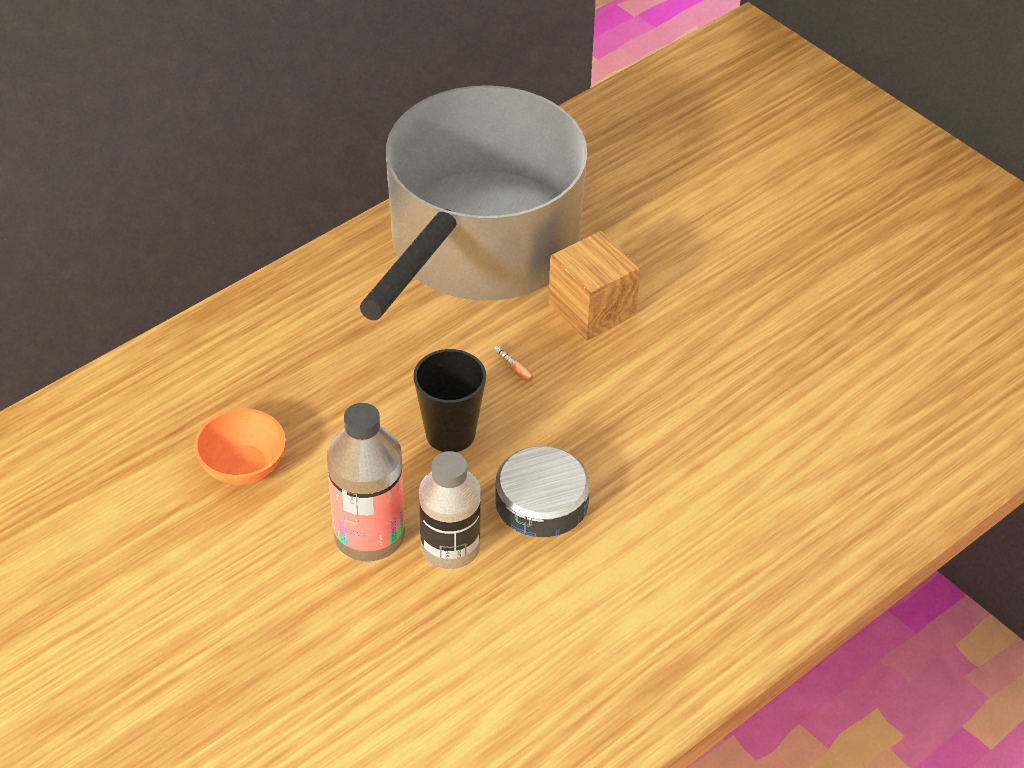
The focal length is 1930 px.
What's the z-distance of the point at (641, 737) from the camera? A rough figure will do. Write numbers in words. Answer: One hundred fifty-nine centimetres
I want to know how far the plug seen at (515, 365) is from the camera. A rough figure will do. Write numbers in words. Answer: One hundred eighty-six centimetres
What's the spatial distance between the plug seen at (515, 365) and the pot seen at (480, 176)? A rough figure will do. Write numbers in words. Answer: Twenty-eight centimetres
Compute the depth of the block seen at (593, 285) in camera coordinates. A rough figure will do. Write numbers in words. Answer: One hundred eighty-five centimetres
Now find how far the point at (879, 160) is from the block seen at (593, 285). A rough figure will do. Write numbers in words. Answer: Forty-two centimetres
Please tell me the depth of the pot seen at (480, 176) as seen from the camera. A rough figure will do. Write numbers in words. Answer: Two hundred five centimetres
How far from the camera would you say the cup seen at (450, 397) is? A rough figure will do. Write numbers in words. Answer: One hundred eighty-one centimetres
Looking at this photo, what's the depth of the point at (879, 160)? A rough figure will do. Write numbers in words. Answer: Two hundred eight centimetres
